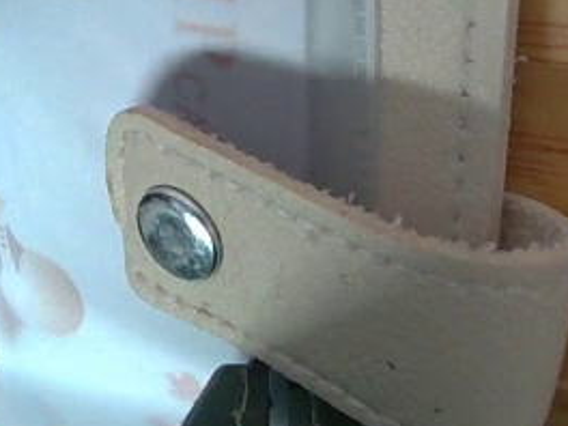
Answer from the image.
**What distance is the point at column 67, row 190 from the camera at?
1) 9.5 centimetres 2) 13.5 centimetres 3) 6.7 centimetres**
1

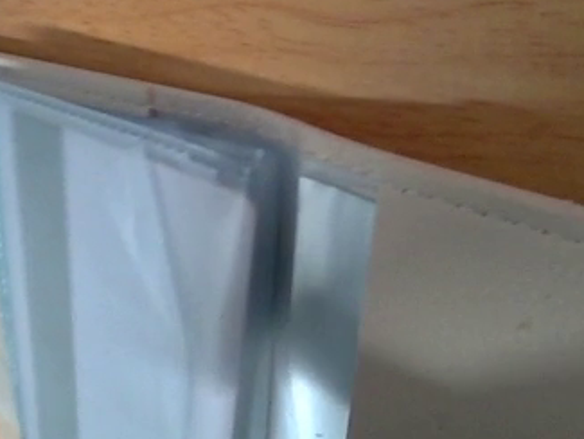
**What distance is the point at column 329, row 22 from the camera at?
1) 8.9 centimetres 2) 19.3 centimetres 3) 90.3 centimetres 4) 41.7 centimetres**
1

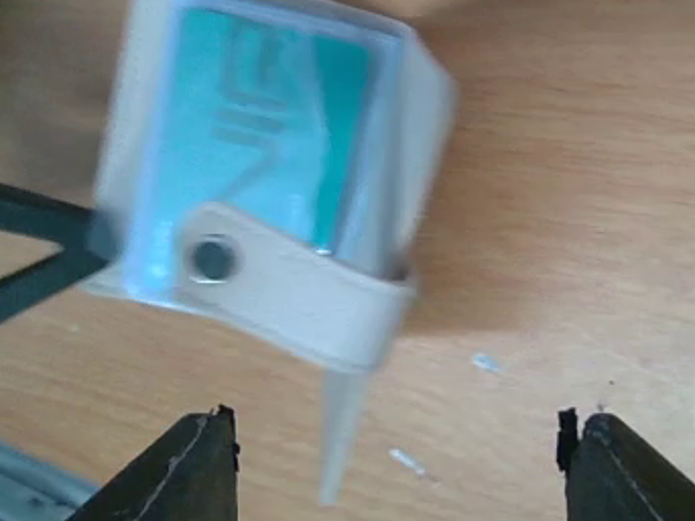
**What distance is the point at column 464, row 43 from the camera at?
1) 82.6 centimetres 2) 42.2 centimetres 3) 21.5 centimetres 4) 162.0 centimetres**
3

